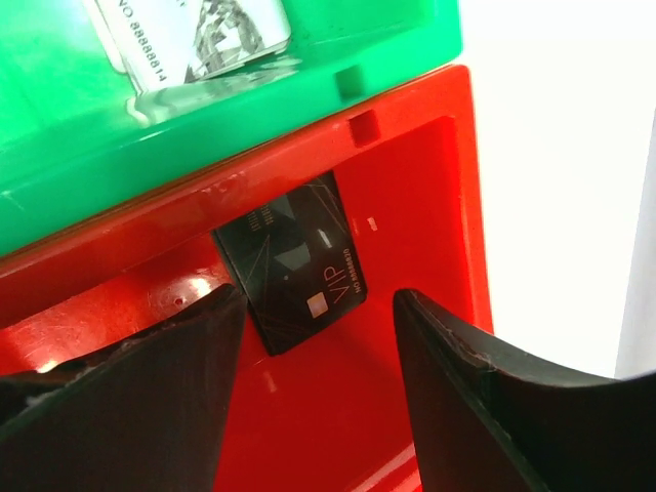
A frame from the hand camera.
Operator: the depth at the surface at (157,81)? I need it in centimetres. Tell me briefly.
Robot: The camera is separated from the surface at (157,81) by 13 centimetres.
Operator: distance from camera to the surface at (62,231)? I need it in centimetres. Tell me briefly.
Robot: The surface at (62,231) lies at roughly 7 centimetres from the camera.
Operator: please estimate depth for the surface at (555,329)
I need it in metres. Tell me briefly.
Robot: The distance between the lens and the surface at (555,329) is 0.33 metres.
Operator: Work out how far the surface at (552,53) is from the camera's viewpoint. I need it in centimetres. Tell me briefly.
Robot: The camera sees the surface at (552,53) at a depth of 23 centimetres.
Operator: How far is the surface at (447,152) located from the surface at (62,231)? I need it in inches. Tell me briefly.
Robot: A string stretched from the surface at (447,152) to the surface at (62,231) would measure 4 inches.
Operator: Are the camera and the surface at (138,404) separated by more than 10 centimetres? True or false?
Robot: false
